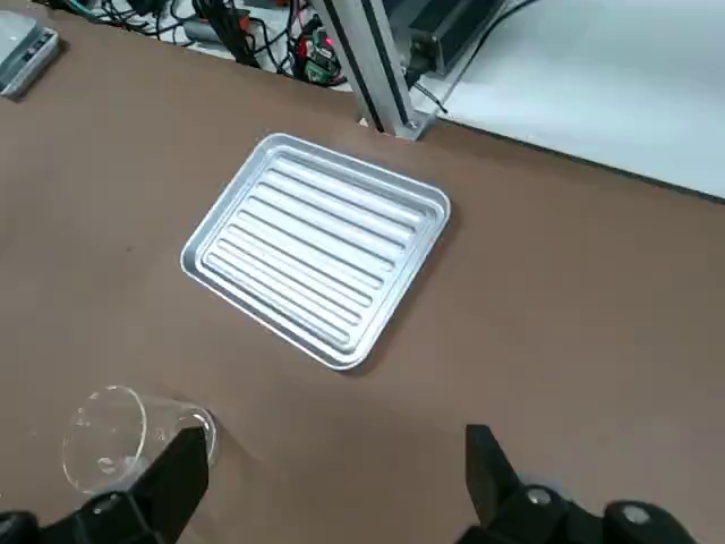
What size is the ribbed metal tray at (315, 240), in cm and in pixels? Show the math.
Actual size ≈ 20.0 cm
Opposite edges: (262, 322), (364, 163)
Size in pixels = √((364 - 262)² + (322 - 163)²) = 189 px
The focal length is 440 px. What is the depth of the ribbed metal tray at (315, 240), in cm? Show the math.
Depth = focal length · actual size / size in pixels = 440 · 20.0 / 189 = 46.6 cm
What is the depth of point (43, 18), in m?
0.879
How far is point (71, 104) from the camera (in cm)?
72.4
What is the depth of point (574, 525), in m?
0.093
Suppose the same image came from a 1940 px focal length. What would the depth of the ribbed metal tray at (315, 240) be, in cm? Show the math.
Depth = focal length · actual size / size in pixels = 1940 · 20.0 / 189 = 205.3 cm
